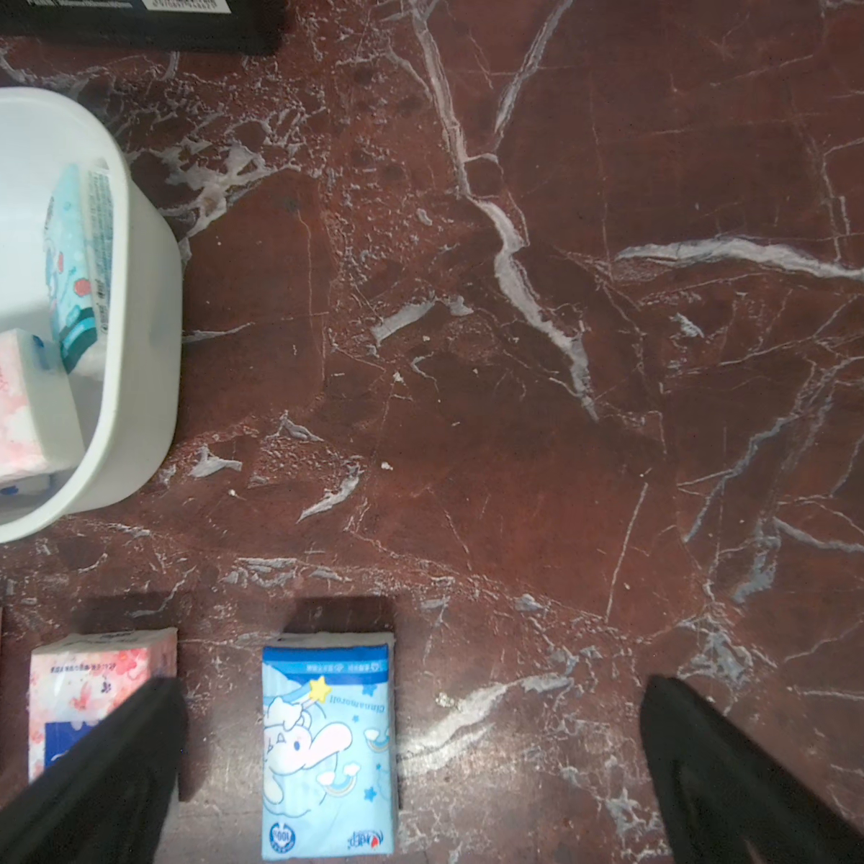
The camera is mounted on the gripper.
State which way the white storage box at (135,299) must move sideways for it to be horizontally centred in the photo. right
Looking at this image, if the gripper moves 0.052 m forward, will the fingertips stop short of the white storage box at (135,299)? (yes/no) yes
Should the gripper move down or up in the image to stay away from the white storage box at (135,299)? down
